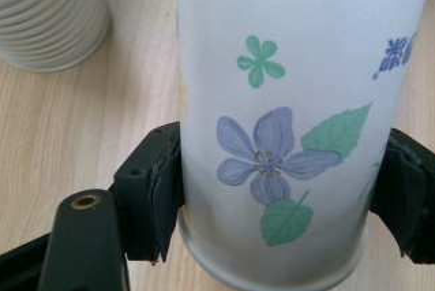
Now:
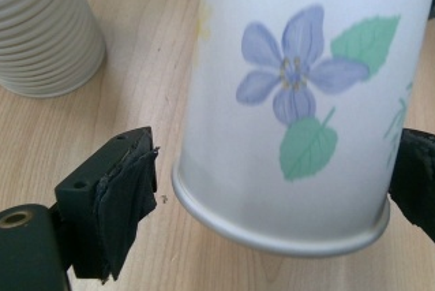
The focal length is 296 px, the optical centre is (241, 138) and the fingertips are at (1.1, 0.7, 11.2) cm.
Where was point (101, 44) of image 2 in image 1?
[105, 10]
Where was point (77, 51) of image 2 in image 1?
[79, 20]
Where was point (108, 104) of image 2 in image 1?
[117, 77]
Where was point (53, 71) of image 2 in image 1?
[58, 46]
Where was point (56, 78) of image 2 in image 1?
[61, 51]
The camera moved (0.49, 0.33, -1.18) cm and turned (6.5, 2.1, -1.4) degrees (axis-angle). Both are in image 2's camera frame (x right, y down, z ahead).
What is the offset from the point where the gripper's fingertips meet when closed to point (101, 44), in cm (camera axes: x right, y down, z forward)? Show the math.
Match in image 1: (105, 10)
Lens distortion: small
Without the rotation = (105, 10) rotated by (-6.5, -2.1, 1.4) degrees = (100, 43)
Shift in x = 100 - 101 = -1 px, too small to triangulate
Estimated depth: about 19.6 cm
Right of the camera = (x - centre x) * depth / focal length = (101 - 241) * 19.6 / 296 = -9.3 cm
Down from the camera = (y - centre y) * depth / focal length = (44 - 138) * 19.6 / 296 = -6.2 cm
Offset = (right, down, depth) - fingertips = (-9.3, -6.2, 19.6) - (1.1, 0.7, 11.2) = (-10.4, -6.9, 8.4) cm
Would the fingertips close on that exact spot? no
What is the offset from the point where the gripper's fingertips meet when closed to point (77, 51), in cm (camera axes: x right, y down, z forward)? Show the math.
Match in image 1: (79, 20)
Lens distortion: small
Without the rotation = (79, 20) rotated by (-6.5, -2.1, 1.4) degrees = (74, 52)
Shift in x = 74 - 77 = -3 px, too small to triangulate
Estimated depth: about 17.1 cm
Right of the camera = (x - centre x) * depth / focal length = (77 - 241) * 17.1 / 296 = -9.5 cm
Down from the camera = (y - centre y) * depth / focal length = (51 - 138) * 17.1 / 296 = -5.0 cm
Offset = (right, down, depth) - fingertips = (-9.5, -5.0, 17.1) - (1.1, 0.7, 11.2) = (-10.6, -5.7, 5.9) cm
Would the fingertips close on that exact spot? no
